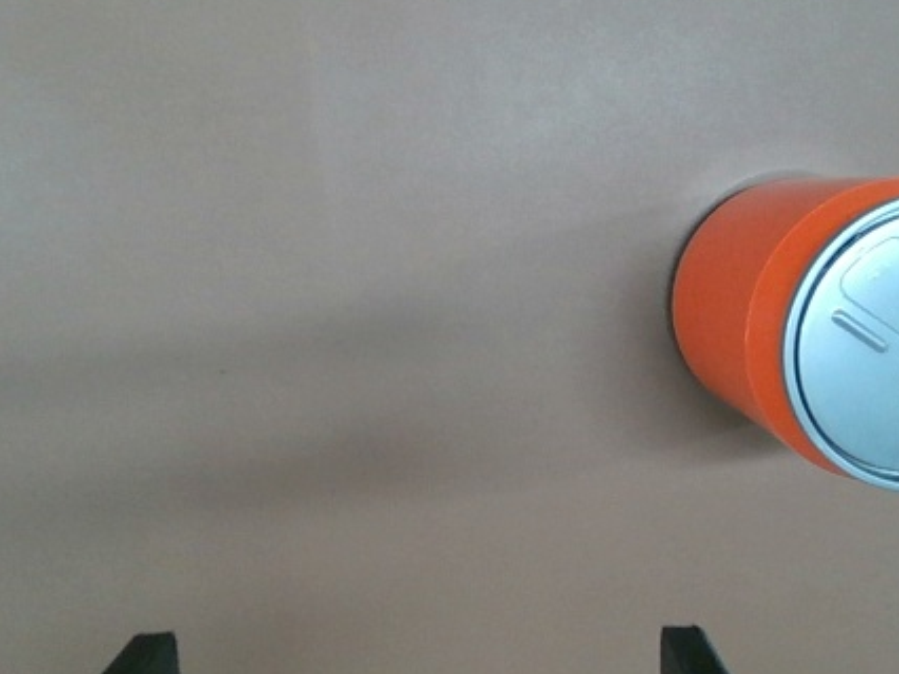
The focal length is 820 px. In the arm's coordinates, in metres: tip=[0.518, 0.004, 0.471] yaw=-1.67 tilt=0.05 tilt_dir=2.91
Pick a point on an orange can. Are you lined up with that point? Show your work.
Orange can: pixel (889, 324)
Going straight down, the gripper lands at: (460, 316)
Error right in the image ≈ 0.231 m
Error up in the image ≈ 0.021 m
Image right, in the arm's axes = (cos(yaw), sin(yaw)) = (cos(-1.67), sin(-1.67)) = (-0.099, -0.995)
Image up, in the arm's axes = (-sin(yaw), cos(yaw)) = (0.995, -0.099)
Move = error right × image right + error up × image up = 0.231 × (-0.099, -0.995) + 0.021 × (0.995, -0.099) = (-0.002, -0.232) m
New position = tip + move = (0.518, 0.004) + (-0.002, -0.232) = (0.516, -0.228) m
Distance to move = √((-0.002)² + (-0.232)²) = 0.232 m
Lined up (within 0.02 m)? 0.232 ≥ 0.02, so no
